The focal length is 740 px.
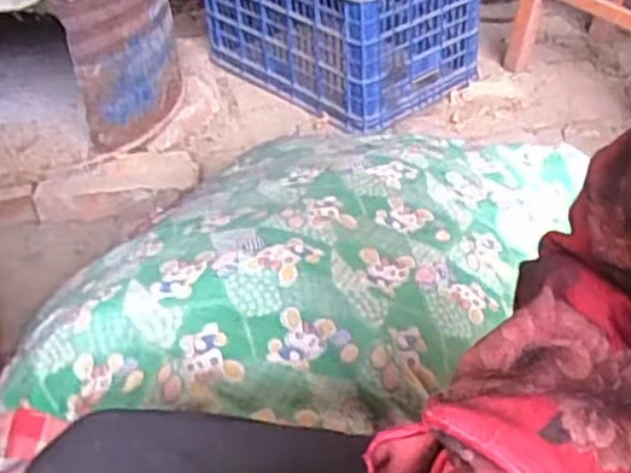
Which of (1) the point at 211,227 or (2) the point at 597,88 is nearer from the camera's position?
(1) the point at 211,227

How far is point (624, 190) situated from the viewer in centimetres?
29.2

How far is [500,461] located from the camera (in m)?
0.221

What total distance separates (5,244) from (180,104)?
0.392 meters

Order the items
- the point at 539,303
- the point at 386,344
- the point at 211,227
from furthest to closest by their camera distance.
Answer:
the point at 211,227 → the point at 386,344 → the point at 539,303

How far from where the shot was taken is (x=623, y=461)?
9.16 inches

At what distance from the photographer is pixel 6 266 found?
1.145 meters

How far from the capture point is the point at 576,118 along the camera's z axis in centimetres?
141.2

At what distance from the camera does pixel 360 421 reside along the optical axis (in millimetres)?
607

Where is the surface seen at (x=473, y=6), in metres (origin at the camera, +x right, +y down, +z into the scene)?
(0.317, -0.459, 1.439)

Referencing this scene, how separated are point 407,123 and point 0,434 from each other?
0.934 meters

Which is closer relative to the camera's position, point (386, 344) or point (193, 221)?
point (386, 344)

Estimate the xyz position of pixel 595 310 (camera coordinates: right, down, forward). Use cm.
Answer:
(11.0, 2.9, 27.8)

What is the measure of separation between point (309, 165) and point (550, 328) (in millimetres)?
569

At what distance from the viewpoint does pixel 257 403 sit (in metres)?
0.601

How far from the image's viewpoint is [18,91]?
54.32 inches

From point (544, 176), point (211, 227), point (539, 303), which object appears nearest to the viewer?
point (539, 303)

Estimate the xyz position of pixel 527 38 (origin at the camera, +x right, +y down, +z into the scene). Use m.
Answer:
(0.443, -0.414, 1.490)

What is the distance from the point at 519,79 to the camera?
152.8cm

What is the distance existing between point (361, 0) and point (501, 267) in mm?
632

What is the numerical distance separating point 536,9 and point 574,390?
4.430 ft

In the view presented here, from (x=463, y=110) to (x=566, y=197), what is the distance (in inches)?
21.71

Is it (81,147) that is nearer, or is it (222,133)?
(81,147)
